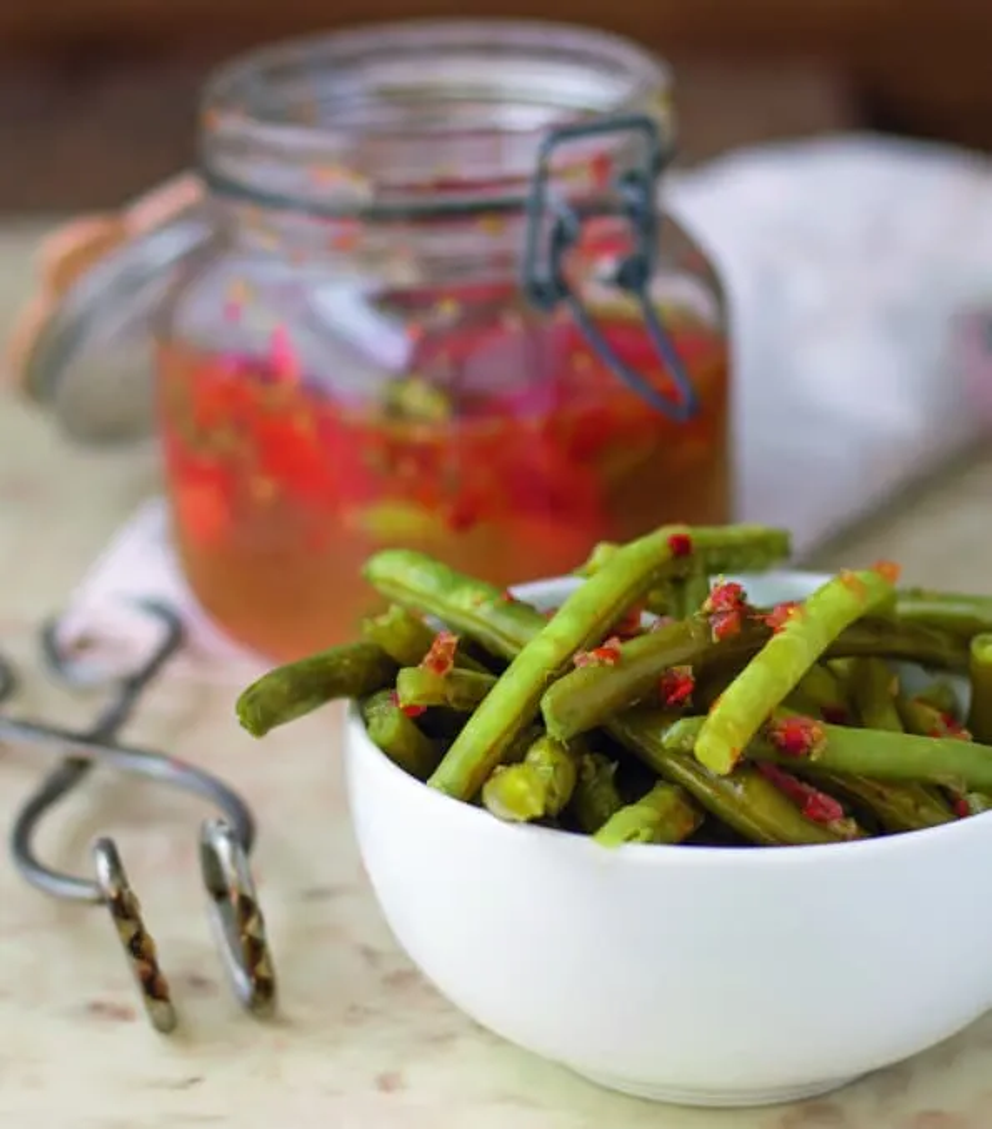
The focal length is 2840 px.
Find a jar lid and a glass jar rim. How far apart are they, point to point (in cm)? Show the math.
Jar lid: pixel (105, 312), depth ≈ 59.6 cm
Glass jar rim: pixel (420, 115), depth ≈ 61.1 cm
Difference across the image ≈ 7.9 cm
Depth difference = 61.1 − 59.6 = 1.5 cm
Straight-line distance = √(difference across the image² + depth difference²) = √(7.9² + 1.5²) = 8.0 cm
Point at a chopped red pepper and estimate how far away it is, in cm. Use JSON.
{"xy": [804, 796], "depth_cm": 42.0}
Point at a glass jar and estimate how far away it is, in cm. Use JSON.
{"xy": [430, 322], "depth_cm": 54.9}
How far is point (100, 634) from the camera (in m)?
0.58
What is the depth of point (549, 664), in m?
0.42
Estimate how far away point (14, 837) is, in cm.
49.9
